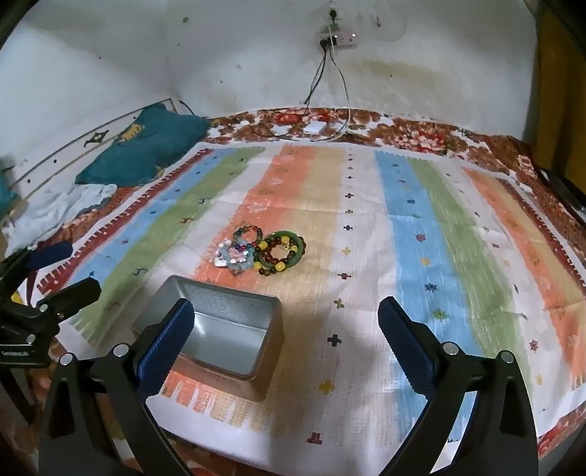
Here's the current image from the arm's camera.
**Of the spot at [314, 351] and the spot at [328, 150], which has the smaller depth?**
It's the spot at [314, 351].

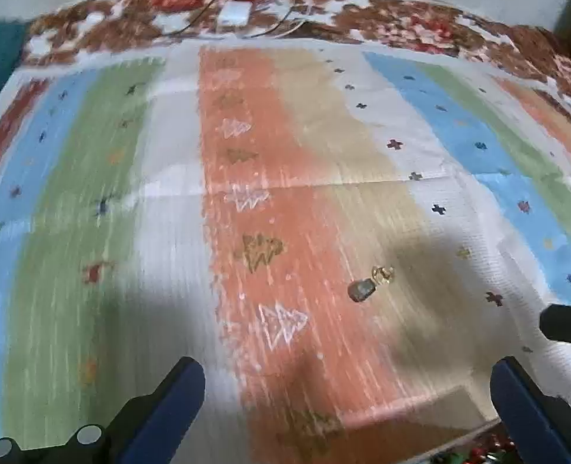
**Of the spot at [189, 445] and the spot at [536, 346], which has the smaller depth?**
It's the spot at [189, 445].

